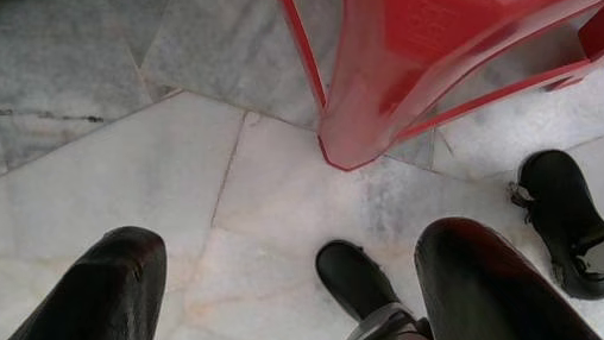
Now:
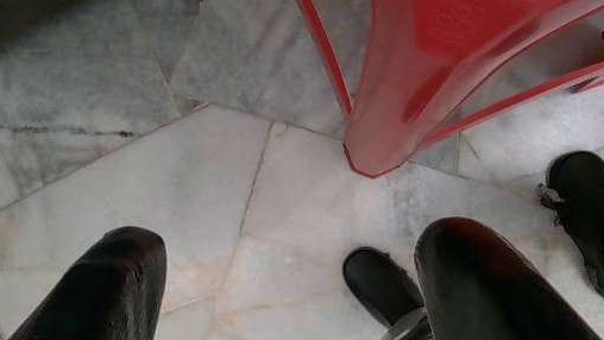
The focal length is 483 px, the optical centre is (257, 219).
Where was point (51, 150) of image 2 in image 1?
[16, 134]
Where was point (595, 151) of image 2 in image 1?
[566, 150]
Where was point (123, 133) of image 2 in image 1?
[92, 118]
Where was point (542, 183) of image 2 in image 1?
[513, 181]
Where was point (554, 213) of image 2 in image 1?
[525, 211]
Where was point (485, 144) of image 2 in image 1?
[460, 140]
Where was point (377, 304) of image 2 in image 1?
[348, 299]
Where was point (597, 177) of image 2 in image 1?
[567, 176]
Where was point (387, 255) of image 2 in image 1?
[360, 248]
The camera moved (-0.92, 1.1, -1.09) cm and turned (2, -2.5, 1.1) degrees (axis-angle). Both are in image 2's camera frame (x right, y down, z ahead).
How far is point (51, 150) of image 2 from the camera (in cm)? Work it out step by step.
Same point in image 1: (16, 134)
Lens distortion: small
Corrected for the turn = (16, 134) rotated by (-2, 2.5, -1.1) degrees = (42, 157)
Shift in x = 42 - 51 = -9 px, too small to triangulate
Estimated depth: about 70.1 cm
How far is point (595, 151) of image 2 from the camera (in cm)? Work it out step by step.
Same point in image 1: (566, 150)
Lens distortion: small
Corrected for the turn = (566, 150) rotated by (-2, 2.5, -1.1) degrees = (594, 159)
Shift in y = 159 - 151 = 8 px, too small to triangulate
Estimated depth: about 59.1 cm
